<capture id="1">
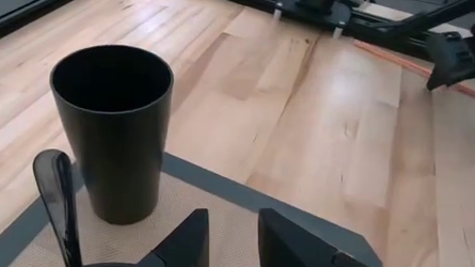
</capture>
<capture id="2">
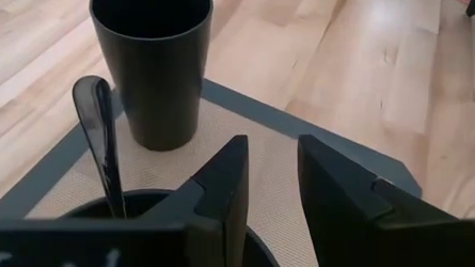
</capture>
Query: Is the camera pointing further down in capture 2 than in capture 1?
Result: yes
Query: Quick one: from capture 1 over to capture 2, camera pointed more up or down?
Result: down
